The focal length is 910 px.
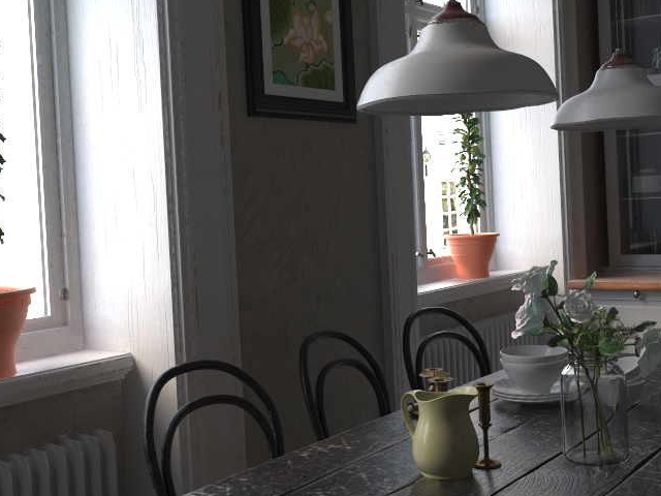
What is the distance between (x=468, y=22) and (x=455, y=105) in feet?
0.87

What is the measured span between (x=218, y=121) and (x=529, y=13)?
2.43 m

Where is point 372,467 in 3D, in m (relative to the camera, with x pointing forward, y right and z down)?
(1.92, 0.09, 0.46)

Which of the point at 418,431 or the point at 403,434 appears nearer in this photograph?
the point at 418,431

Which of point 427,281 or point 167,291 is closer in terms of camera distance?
point 167,291

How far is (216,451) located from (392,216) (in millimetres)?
1075

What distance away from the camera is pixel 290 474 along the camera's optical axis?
6.24 feet

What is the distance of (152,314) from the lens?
7.98 feet

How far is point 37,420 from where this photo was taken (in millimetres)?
2323

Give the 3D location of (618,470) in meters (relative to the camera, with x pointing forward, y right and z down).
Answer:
(1.79, 0.57, 0.44)

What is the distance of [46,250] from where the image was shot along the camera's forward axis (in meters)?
2.56

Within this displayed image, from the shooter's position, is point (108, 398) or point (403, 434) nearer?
point (403, 434)

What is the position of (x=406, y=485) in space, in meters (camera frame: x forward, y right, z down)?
(1.79, 0.15, 0.46)

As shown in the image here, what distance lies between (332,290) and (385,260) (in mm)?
290

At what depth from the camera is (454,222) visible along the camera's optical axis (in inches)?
451

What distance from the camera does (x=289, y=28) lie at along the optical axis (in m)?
2.75

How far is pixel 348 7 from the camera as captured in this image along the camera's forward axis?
9.75 feet

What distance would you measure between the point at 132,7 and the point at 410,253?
1326 millimetres

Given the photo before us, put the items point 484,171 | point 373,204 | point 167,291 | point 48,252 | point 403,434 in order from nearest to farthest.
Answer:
point 403,434
point 167,291
point 48,252
point 373,204
point 484,171

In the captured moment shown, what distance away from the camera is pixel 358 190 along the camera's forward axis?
3.04m

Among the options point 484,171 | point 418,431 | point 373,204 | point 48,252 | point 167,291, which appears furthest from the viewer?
point 484,171

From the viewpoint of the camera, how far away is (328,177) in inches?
115

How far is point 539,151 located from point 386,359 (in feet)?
5.67
